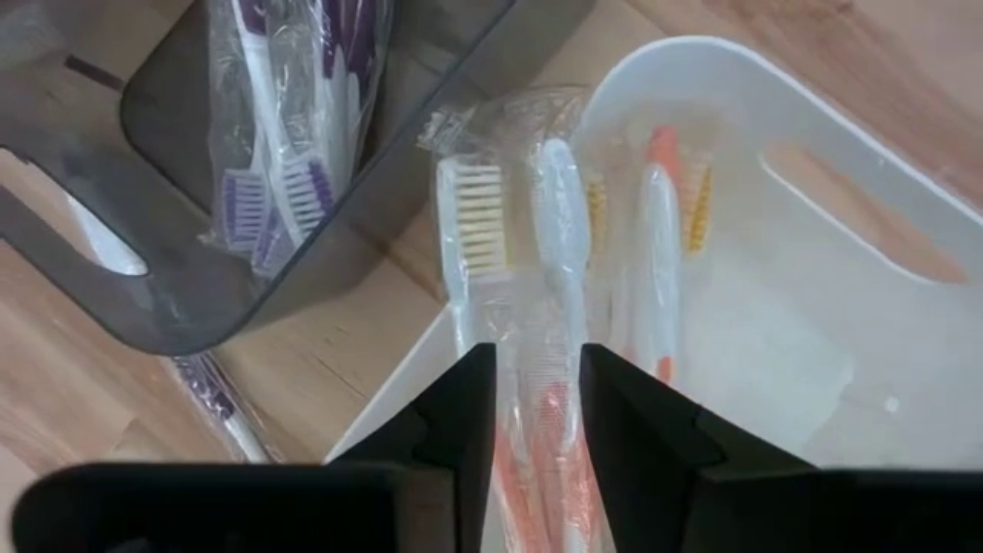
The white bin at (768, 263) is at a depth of 184 mm.
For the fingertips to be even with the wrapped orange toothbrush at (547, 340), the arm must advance 15 mm.
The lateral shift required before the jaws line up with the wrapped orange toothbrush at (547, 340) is 3 mm to the right.
